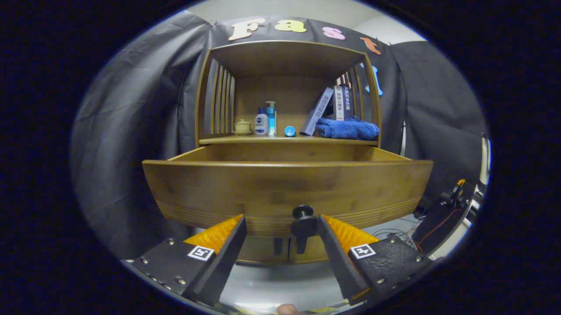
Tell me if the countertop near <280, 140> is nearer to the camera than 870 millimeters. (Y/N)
Y
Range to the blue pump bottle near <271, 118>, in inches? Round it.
24
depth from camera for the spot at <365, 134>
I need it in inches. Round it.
14
